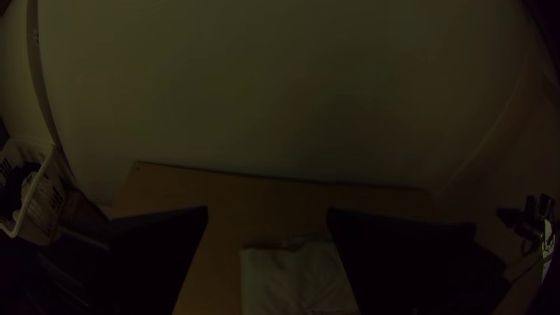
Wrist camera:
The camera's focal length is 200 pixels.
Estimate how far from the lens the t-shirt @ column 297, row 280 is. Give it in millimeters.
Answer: around 379 millimeters
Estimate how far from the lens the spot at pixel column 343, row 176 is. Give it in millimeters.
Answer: around 659 millimeters
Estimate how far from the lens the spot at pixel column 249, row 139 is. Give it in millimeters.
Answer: around 513 millimeters
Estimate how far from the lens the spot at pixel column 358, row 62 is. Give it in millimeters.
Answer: around 381 millimeters
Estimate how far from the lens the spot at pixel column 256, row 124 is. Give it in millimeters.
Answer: around 483 millimeters
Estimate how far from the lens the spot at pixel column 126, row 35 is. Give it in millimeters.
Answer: around 285 millimeters
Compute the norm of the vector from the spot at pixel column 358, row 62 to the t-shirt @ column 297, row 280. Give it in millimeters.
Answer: around 503 millimeters
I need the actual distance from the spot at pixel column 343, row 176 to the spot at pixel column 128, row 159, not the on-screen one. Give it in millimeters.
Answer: around 708 millimeters
